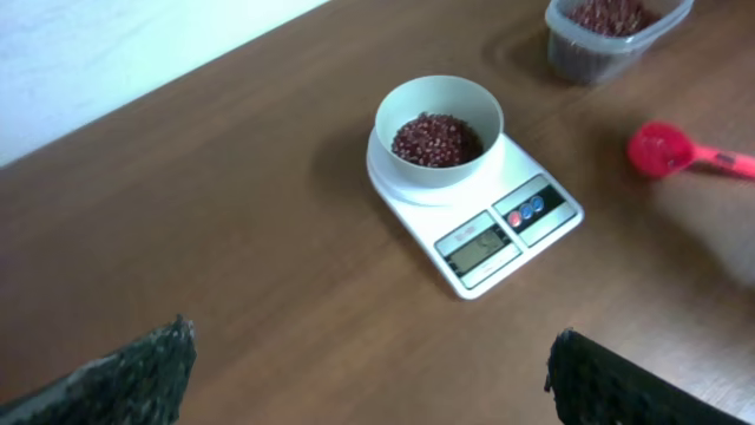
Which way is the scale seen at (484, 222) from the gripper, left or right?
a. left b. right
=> b. right
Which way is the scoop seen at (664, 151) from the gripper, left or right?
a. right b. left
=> a. right
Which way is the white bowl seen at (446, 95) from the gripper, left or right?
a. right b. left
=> a. right
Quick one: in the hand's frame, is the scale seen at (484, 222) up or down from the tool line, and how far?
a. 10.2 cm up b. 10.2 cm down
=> b. 10.2 cm down
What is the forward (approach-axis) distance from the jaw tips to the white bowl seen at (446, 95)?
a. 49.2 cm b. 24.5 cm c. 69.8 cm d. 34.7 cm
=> d. 34.7 cm
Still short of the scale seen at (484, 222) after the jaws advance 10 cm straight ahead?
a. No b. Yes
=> b. Yes
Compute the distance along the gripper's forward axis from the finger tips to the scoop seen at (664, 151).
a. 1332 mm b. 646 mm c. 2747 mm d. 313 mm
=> d. 313 mm
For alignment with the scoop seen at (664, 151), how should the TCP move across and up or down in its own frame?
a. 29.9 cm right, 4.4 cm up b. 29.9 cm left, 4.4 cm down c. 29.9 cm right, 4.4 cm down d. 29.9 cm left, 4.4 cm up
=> c. 29.9 cm right, 4.4 cm down
